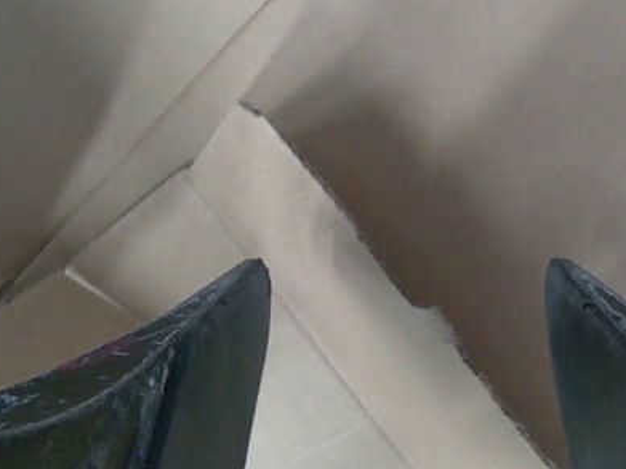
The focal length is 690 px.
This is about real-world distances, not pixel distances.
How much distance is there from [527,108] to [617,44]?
25mm

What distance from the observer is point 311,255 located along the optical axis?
0.198 m

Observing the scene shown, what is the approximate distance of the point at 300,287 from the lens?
205 mm

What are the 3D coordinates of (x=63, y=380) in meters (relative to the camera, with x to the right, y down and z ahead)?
(-0.030, 0.018, 0.092)

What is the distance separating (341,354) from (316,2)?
10.0 centimetres

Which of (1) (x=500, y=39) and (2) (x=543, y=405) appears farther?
(2) (x=543, y=405)

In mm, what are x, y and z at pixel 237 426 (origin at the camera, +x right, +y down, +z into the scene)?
(-13, 34, 128)

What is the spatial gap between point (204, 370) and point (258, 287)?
3.6 cm

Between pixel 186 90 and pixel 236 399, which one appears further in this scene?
pixel 186 90

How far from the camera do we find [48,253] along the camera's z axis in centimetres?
24.5

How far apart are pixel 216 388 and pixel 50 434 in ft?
0.151

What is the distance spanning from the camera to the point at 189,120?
203mm

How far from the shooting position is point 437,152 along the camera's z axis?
0.174m

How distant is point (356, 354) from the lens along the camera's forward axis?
0.205 metres

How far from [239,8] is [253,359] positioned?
9.5cm

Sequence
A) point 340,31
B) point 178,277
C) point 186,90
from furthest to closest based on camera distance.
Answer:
point 178,277 > point 186,90 > point 340,31

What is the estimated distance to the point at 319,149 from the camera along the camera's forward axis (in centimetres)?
18.8

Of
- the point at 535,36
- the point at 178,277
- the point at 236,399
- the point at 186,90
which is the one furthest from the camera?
the point at 178,277

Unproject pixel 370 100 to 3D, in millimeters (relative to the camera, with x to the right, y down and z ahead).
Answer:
(15, -35, 177)

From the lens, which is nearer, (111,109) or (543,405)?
(543,405)

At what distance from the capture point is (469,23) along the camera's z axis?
0.520 feet

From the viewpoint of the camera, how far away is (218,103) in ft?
0.646

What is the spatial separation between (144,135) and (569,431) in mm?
145
